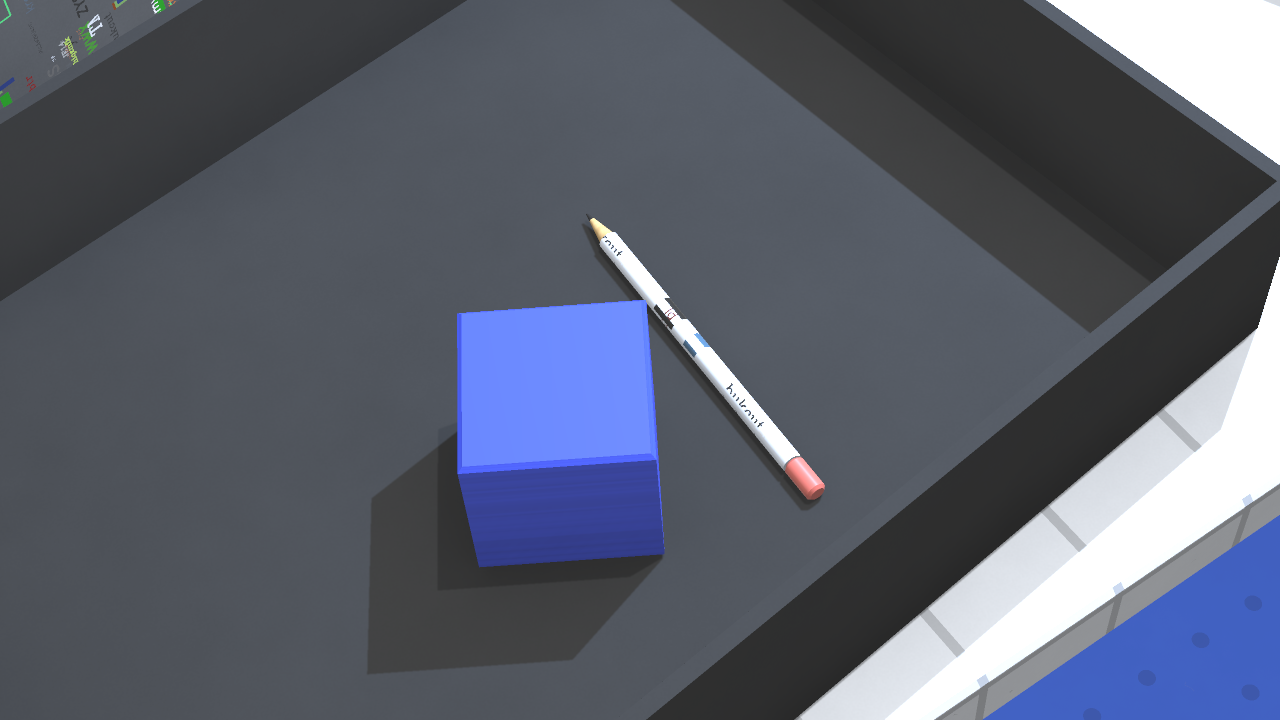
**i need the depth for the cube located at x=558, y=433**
630 millimetres

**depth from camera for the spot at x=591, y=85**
784 millimetres

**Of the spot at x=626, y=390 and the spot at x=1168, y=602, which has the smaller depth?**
the spot at x=626, y=390

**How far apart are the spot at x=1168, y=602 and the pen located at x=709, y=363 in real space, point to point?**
1012 millimetres

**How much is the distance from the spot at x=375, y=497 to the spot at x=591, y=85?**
184 millimetres

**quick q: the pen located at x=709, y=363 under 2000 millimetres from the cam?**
yes

